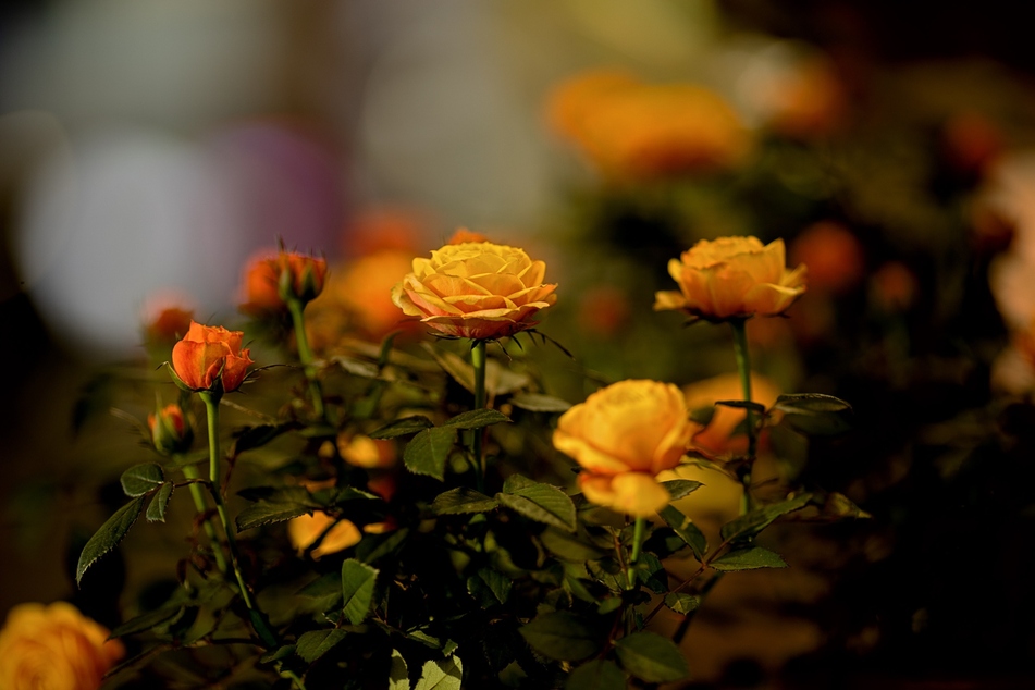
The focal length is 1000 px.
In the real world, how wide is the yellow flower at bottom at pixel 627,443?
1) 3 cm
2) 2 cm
1)
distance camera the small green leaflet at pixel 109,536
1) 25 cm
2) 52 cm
1)
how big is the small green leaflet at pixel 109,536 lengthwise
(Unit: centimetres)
3 cm
